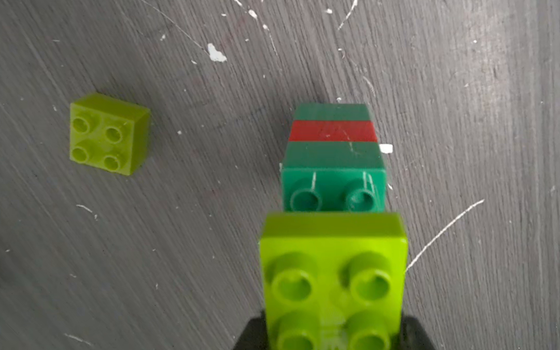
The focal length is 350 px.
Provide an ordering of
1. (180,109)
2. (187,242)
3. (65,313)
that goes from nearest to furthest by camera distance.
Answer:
(180,109) → (187,242) → (65,313)

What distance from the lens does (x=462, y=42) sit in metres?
0.16

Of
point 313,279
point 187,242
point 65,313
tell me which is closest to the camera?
point 313,279

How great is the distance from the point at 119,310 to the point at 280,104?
0.631 ft

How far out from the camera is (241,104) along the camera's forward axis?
19.4 cm

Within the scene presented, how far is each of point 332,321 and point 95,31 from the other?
183 millimetres

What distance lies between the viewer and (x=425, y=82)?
175 millimetres

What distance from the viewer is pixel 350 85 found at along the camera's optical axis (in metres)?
0.18

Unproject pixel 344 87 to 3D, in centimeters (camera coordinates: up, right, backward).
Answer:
(4.5, 3.6, -18.2)

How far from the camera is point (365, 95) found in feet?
0.60

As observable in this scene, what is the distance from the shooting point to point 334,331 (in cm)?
7.2

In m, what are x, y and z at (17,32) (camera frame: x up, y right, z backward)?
(0.069, -0.133, -0.193)

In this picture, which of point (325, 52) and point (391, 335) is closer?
point (391, 335)

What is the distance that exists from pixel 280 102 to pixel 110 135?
8.9 cm

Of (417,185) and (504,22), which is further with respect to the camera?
(417,185)

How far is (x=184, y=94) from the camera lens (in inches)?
7.73

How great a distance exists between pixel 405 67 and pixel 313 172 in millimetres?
110

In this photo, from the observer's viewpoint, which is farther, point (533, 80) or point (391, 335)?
point (533, 80)

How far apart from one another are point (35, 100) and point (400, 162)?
8.19 inches

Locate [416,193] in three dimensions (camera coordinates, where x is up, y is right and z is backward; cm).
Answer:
(-1.0, 8.5, -20.7)

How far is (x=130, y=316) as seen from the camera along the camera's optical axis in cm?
28.0

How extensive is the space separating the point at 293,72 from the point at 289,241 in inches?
5.20

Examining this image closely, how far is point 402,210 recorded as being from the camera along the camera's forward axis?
21.3 centimetres
